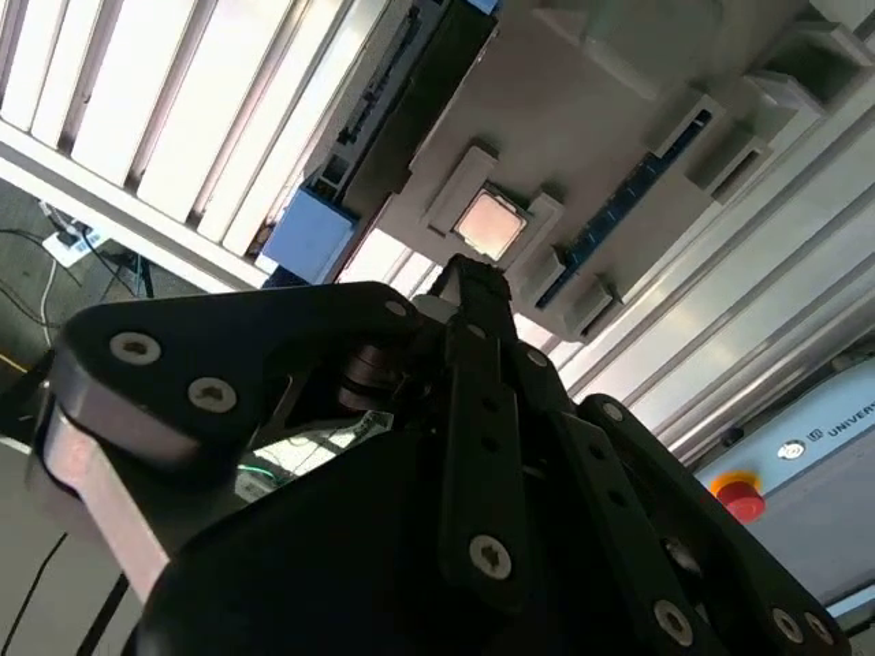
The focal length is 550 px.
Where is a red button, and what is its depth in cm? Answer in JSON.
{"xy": [740, 495], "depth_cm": 37.9}
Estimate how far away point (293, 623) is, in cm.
5.5
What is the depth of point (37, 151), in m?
0.315
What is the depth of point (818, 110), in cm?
25.4
